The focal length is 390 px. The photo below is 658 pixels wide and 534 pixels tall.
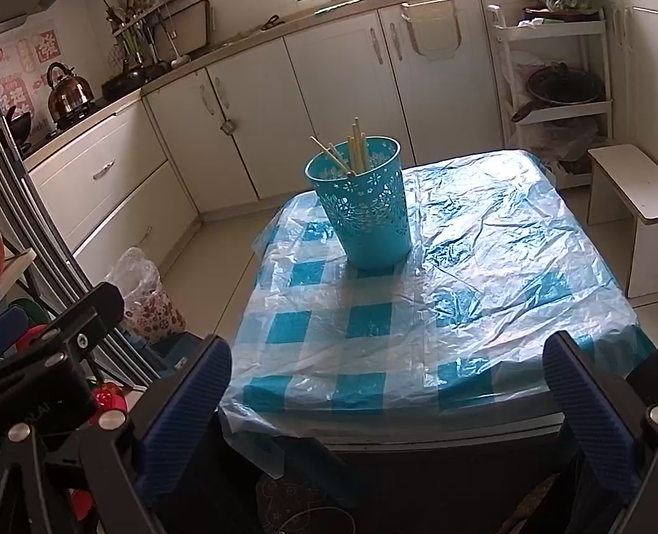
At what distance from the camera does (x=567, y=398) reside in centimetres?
9.2

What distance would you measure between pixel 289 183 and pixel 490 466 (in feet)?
4.58

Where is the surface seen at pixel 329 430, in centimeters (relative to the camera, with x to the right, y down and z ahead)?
(-0.4, 17.9, 39.7)

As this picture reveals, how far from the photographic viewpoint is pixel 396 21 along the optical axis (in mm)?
1138

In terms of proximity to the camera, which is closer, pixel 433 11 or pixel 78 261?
pixel 433 11

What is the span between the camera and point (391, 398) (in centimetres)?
37.2

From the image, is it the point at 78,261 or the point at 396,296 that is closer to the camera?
the point at 396,296

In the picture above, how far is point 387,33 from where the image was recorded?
117.5 cm

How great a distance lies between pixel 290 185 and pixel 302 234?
1.06 m

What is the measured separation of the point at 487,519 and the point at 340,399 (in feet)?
1.49

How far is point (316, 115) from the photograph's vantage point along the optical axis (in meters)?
1.45

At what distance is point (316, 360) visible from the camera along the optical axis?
0.45 metres

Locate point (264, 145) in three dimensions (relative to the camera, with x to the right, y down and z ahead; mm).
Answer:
(-288, -515, 1582)

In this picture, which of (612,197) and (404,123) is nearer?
(612,197)

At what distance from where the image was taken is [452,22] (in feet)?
3.28

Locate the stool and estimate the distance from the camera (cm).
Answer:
(643, 200), 66.2 cm

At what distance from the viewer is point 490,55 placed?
3.720ft

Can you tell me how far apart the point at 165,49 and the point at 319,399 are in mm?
2075
